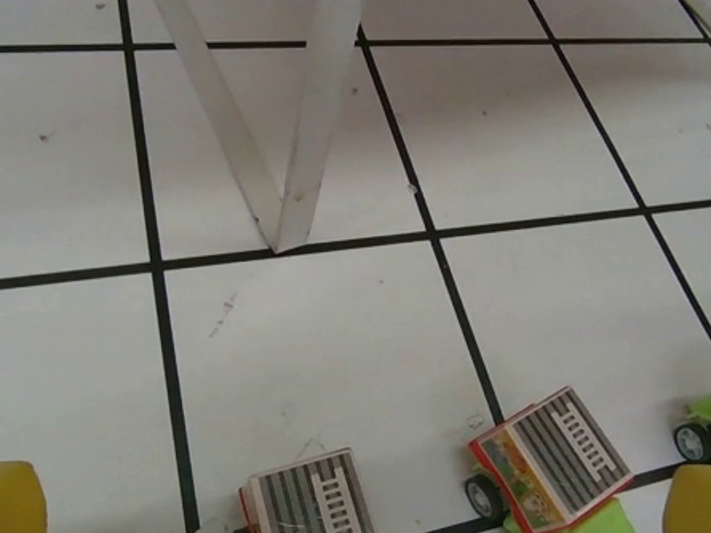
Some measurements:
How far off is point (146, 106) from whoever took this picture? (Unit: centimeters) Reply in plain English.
Somewhere near 23.6 cm.

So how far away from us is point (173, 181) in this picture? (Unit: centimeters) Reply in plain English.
Point (173, 181) sits about 22.3 cm away.

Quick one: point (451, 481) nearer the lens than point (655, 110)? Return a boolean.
True

